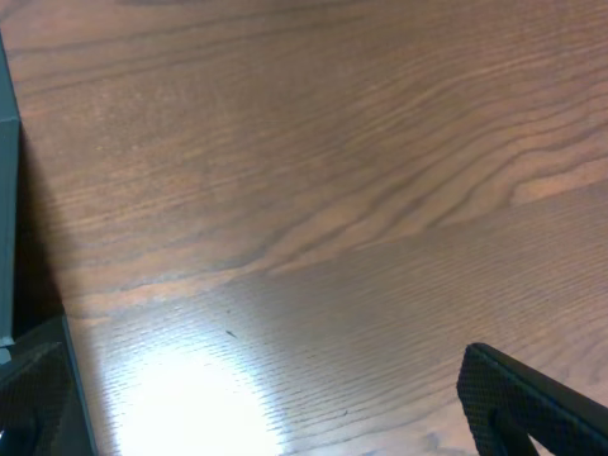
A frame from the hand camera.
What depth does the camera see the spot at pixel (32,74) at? 12.4 inches
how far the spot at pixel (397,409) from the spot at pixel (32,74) 16.8 inches
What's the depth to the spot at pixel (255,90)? 13.6 inches
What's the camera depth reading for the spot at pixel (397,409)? 15.0 inches
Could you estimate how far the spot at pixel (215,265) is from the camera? 13.7 inches
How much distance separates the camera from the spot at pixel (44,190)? 12.7 inches
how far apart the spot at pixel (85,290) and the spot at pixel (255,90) 8.8 inches
